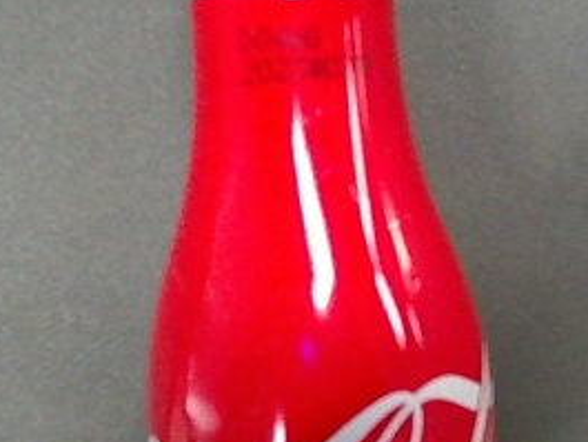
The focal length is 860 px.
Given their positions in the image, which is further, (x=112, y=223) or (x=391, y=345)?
(x=112, y=223)

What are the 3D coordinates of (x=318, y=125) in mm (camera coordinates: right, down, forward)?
(3, -11, 99)

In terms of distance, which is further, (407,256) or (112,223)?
(112,223)

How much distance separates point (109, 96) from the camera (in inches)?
5.90

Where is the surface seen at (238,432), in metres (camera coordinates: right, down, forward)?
(-0.006, 0.024, 0.098)

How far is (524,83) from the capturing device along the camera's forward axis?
14.5cm

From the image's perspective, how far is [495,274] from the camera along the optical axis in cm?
15.1

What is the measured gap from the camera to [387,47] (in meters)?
0.104

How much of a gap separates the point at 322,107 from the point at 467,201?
0.190 feet

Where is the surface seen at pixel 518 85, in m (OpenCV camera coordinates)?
(0.039, -0.023, 0.145)

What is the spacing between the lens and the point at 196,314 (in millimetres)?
102

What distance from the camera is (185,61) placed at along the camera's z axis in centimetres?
14.8

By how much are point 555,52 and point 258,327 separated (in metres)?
0.079

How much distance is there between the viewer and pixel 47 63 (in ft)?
0.490

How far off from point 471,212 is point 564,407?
4.2 centimetres

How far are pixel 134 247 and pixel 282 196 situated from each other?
63mm

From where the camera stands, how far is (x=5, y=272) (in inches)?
6.15

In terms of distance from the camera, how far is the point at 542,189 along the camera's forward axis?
148 mm

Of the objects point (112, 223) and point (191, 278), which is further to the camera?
point (112, 223)

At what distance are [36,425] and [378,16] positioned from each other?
0.103 metres

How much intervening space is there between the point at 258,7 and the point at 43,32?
0.062m
